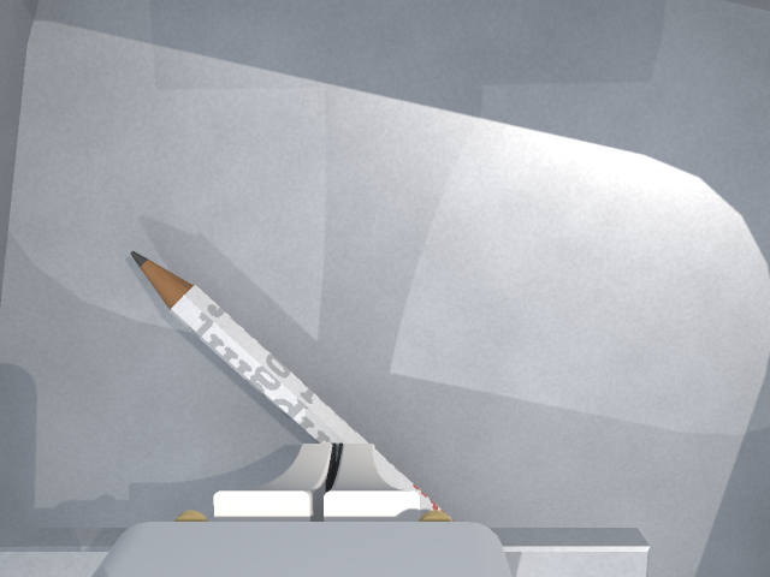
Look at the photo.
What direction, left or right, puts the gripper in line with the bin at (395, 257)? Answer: Right
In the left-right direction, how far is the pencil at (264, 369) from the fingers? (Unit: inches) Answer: Left by 0.6 in
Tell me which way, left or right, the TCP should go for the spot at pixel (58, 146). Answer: Left
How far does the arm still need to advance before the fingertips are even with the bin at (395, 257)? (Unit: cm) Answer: Approx. 0.7 cm
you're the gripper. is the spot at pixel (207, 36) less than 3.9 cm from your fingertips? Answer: No
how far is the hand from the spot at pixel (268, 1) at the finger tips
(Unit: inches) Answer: Approx. 3.7 in
